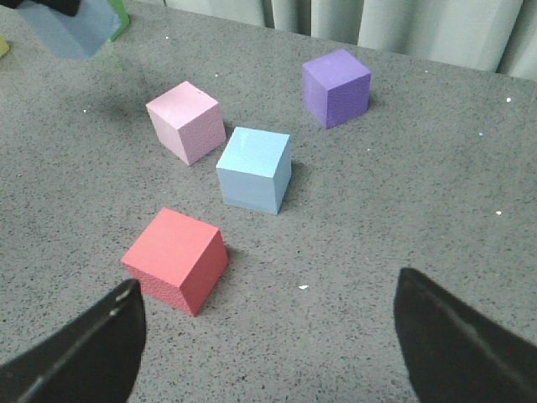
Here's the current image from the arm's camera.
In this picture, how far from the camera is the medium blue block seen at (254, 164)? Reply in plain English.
The camera sees the medium blue block seen at (254, 164) at a depth of 15.7 in.

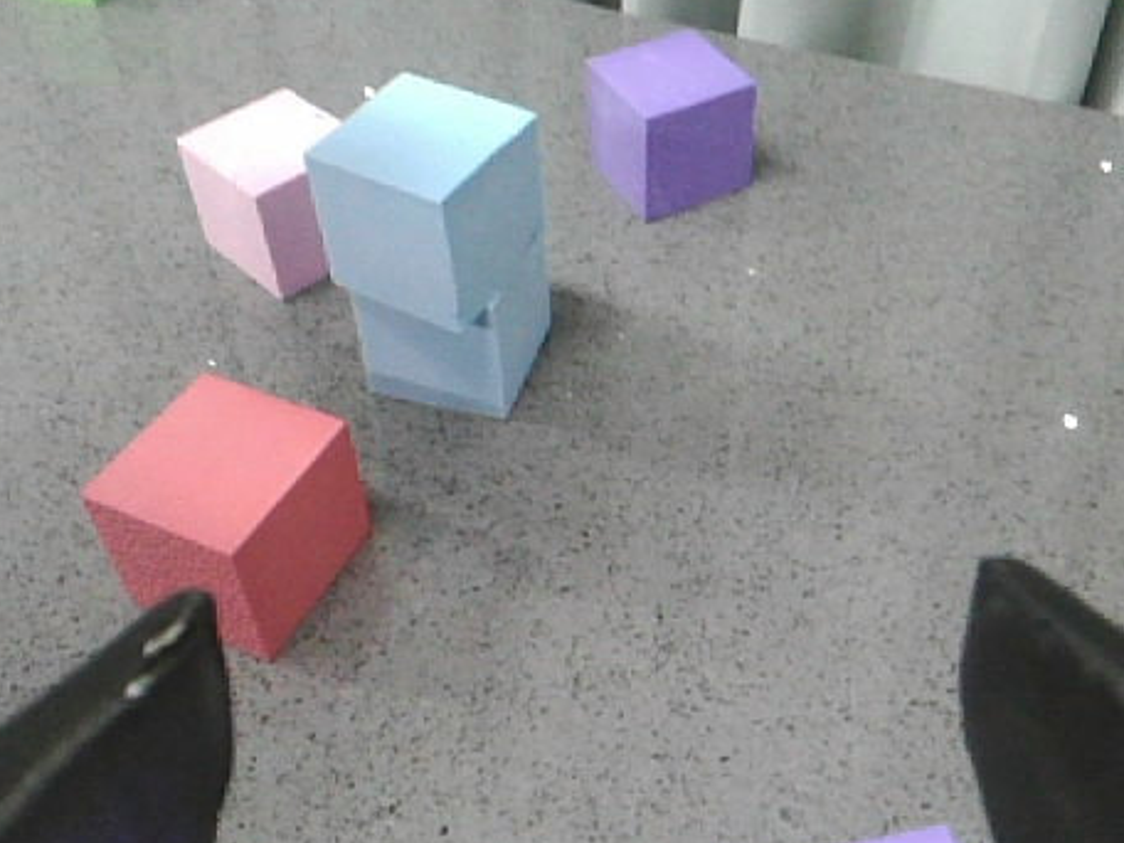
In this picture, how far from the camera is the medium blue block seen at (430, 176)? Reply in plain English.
The camera sees the medium blue block seen at (430, 176) at a depth of 16.0 in.

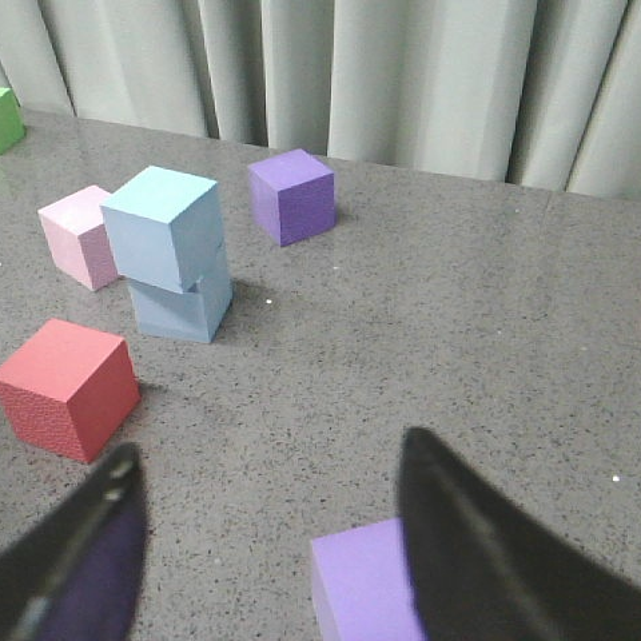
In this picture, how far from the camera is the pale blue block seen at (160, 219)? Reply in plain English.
The camera sees the pale blue block seen at (160, 219) at a depth of 16.9 in.

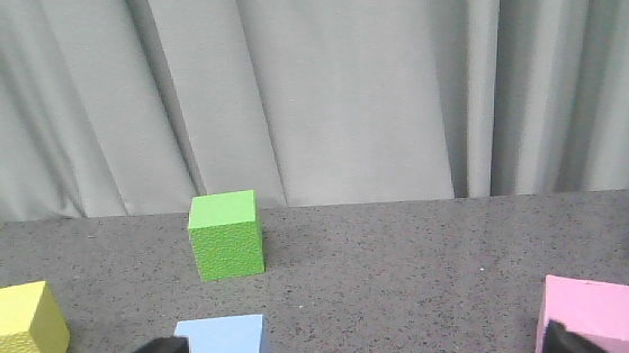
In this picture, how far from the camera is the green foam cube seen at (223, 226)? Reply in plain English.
The camera sees the green foam cube seen at (223, 226) at a depth of 19.7 in.

